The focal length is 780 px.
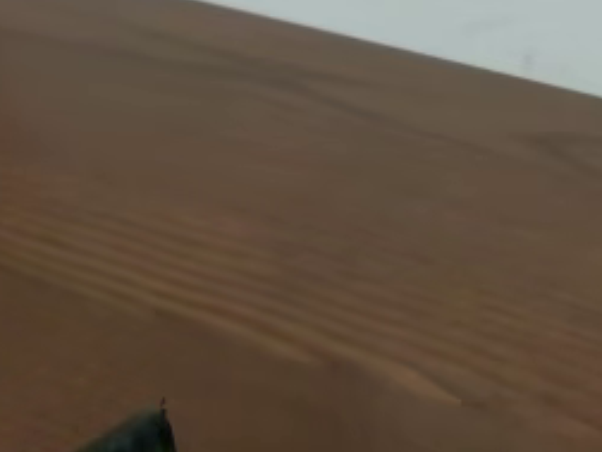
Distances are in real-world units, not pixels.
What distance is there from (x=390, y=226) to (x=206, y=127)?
145 millimetres

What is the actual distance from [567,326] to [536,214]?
0.316ft

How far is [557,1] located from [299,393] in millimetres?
375

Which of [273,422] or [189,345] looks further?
[189,345]

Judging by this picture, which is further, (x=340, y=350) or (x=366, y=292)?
(x=366, y=292)

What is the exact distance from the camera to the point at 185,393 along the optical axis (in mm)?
327

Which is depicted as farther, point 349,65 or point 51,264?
point 349,65

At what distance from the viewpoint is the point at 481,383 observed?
33.3cm

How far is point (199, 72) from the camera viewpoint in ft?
1.850

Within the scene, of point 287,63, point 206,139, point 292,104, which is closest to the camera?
point 206,139

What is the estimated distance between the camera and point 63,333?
352 millimetres

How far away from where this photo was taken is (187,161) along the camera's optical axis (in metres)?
0.468

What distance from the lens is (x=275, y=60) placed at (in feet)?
1.928

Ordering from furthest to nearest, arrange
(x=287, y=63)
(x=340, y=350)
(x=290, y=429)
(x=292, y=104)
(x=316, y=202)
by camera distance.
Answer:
(x=287, y=63), (x=292, y=104), (x=316, y=202), (x=340, y=350), (x=290, y=429)

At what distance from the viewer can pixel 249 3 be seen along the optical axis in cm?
65.3

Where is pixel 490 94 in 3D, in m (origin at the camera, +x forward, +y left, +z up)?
(0.565, -0.142, 0.099)

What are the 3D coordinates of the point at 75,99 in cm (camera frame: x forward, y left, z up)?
(51.9, 13.7, 8.0)

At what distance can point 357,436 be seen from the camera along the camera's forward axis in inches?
12.17

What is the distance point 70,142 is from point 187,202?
91 mm

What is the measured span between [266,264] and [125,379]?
0.298 feet

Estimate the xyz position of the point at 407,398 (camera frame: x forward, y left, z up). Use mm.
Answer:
(325, -45, -71)

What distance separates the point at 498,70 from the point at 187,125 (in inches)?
9.83

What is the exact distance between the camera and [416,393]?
1.075ft
